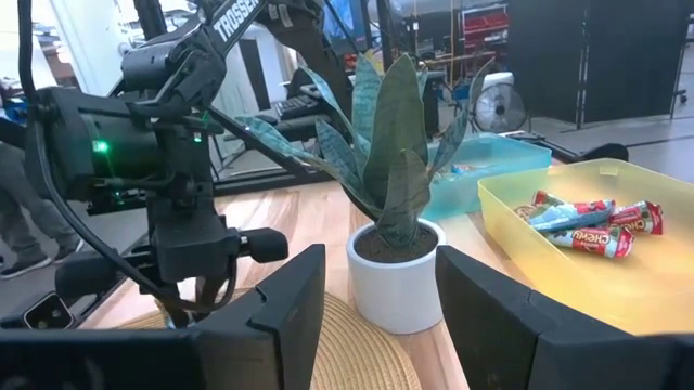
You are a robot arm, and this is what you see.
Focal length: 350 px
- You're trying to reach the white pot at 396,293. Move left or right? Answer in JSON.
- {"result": "right"}
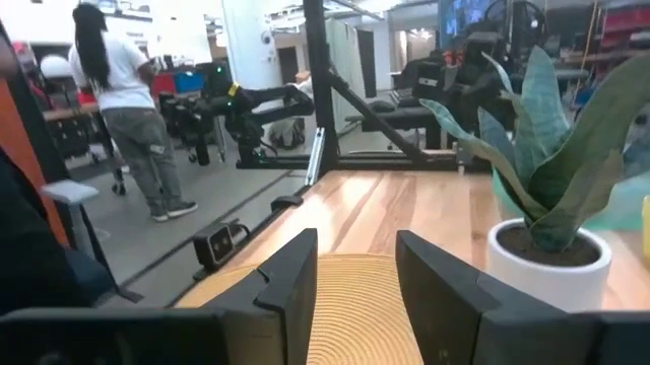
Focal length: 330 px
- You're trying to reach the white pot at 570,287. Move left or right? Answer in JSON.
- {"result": "right"}
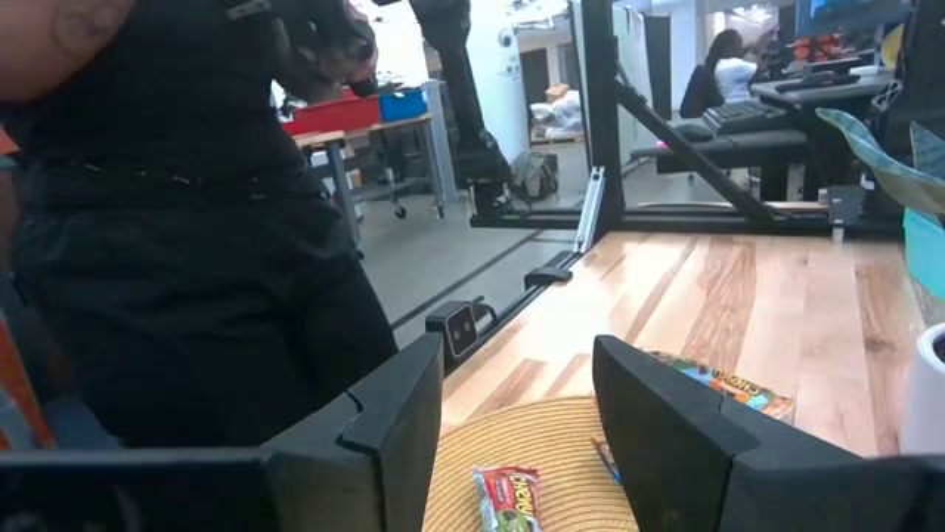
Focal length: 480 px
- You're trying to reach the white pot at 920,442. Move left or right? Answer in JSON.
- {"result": "right"}
